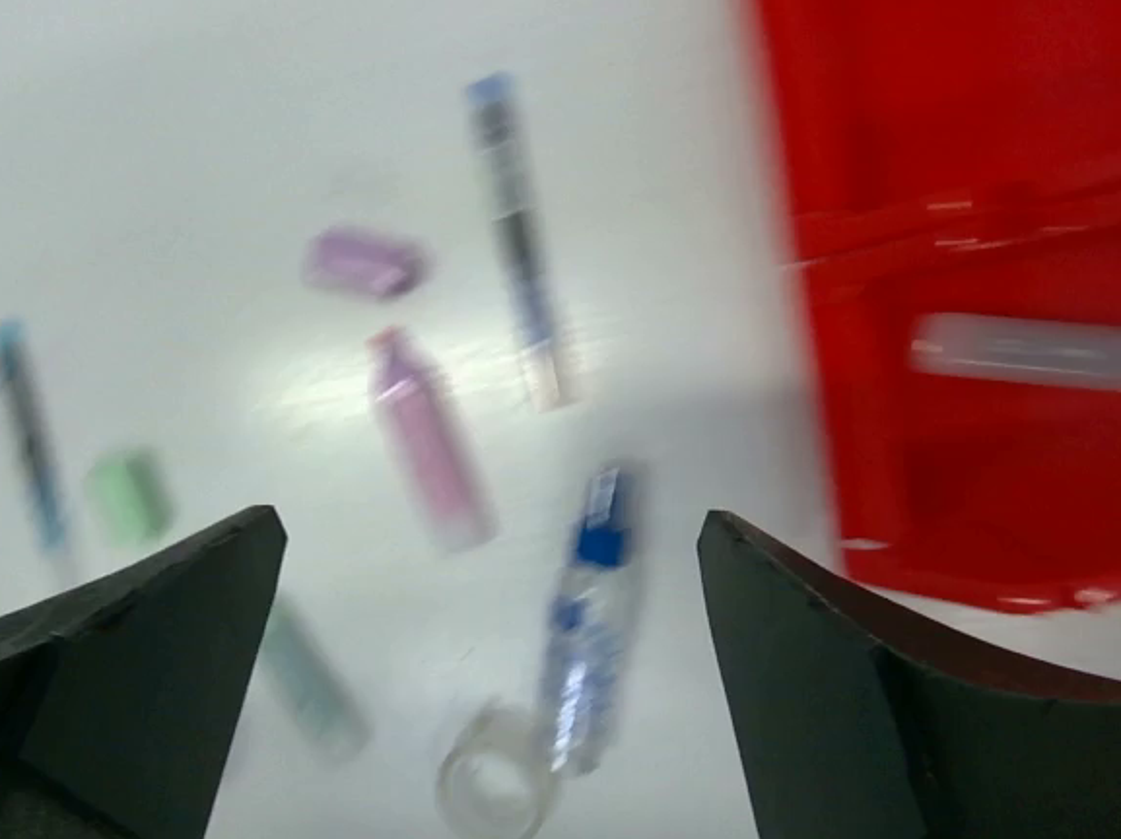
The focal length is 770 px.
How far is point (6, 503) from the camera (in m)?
0.397
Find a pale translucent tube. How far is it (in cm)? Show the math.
Pixel: (1015, 348)
Edge pixels: (1014, 380), (1020, 318)
Size in pixels = sqrt((1020 - 1014)^2 + (380 - 318)^2) = 62 px
True size: about 2.3 cm
Distance from the camera = focal length * true size / size in pixels = 770 * 2.3 / 62 = 28.6 cm
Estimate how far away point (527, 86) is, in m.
0.319
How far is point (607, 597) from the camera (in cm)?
31.3
